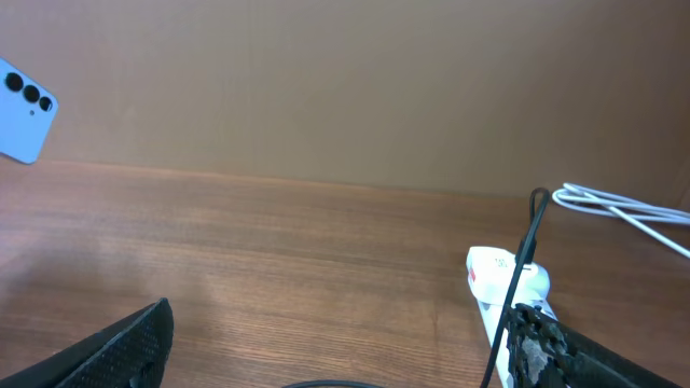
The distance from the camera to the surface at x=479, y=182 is 24.3 inches.
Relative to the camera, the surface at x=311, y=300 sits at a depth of 14.4 inches.
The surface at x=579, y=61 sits 20.4 inches from the camera.
